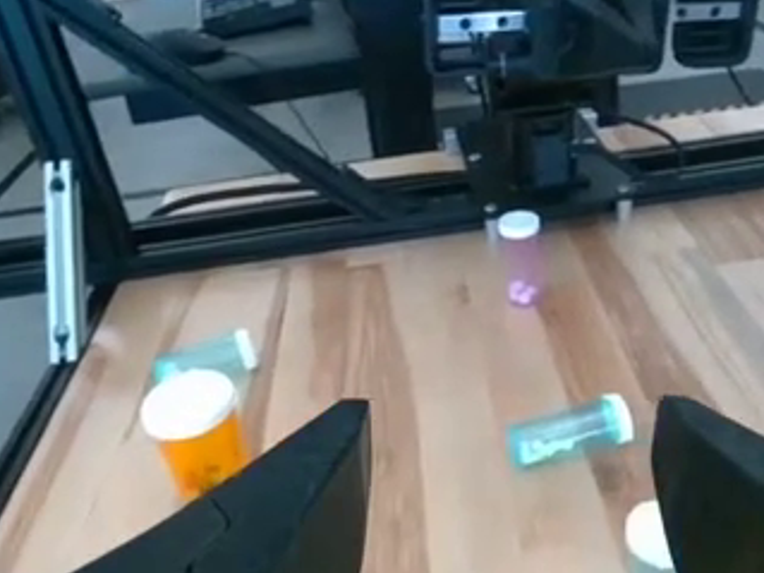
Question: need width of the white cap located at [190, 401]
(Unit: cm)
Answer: 4.5 cm

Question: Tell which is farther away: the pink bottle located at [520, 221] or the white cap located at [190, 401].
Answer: the pink bottle

